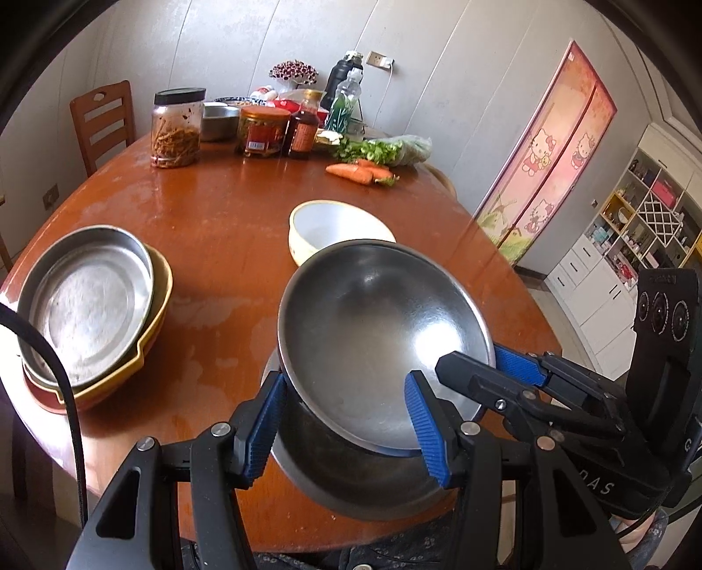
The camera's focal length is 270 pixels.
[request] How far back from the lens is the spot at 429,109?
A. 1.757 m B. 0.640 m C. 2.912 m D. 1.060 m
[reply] D. 1.060 m
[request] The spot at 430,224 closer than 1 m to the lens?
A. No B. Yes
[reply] B. Yes
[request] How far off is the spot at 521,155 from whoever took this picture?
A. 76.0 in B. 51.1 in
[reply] B. 51.1 in
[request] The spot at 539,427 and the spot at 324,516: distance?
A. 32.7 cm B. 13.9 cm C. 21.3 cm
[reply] B. 13.9 cm
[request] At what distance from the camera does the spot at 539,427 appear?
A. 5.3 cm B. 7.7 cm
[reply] B. 7.7 cm
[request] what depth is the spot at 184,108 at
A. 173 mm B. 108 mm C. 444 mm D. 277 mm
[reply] D. 277 mm
